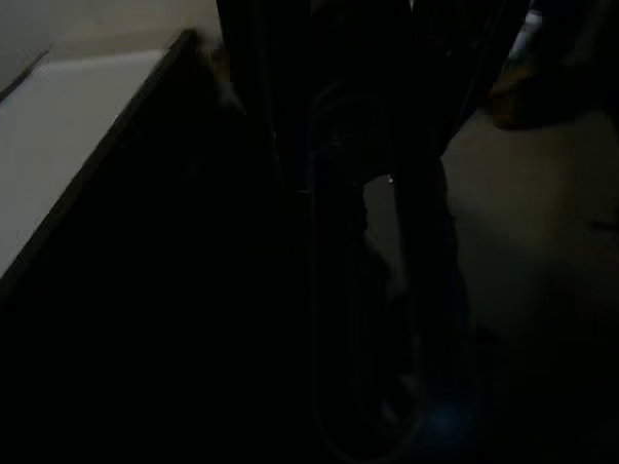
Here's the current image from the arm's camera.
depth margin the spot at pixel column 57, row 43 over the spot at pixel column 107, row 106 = 16.7 centimeters
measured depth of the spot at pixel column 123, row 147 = 60.8 centimeters
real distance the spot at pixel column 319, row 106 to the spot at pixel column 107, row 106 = 70.2 centimeters
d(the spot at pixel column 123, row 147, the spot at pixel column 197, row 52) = 28.4 centimeters
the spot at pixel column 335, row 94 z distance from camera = 6.6 centimeters
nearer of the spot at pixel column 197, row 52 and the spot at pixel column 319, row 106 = The spot at pixel column 319, row 106
